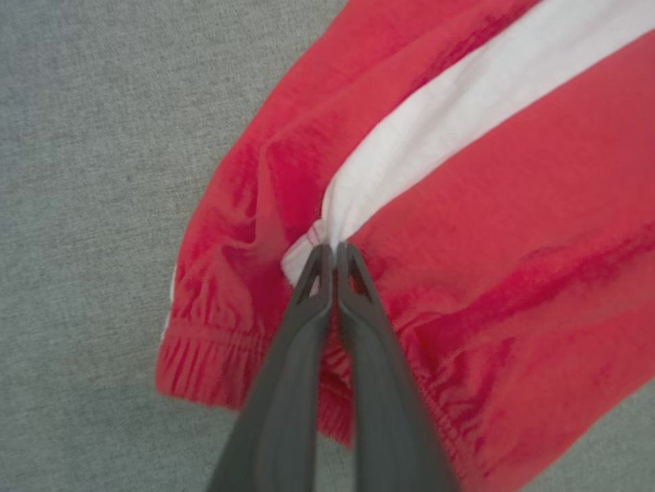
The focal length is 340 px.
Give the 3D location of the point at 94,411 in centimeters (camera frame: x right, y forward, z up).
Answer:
(-8.7, 12.3, -6.2)

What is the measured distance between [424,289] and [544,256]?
0.170ft

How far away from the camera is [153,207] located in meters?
0.12

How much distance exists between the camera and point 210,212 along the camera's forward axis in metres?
0.12

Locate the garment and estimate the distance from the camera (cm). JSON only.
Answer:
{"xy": [536, 205], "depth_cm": 12.7}

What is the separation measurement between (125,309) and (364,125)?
0.11 metres

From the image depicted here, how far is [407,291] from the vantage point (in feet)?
0.41

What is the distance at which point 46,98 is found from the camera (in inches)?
4.73

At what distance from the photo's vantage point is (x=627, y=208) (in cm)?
12.7

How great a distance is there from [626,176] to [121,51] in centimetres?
20.0

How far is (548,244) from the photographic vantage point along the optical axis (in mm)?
128

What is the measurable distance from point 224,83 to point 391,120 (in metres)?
0.07

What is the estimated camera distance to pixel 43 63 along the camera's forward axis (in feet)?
0.39

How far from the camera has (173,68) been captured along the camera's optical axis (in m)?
0.12

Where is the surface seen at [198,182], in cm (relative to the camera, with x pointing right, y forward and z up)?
(-4.8, 12.4, 2.4)
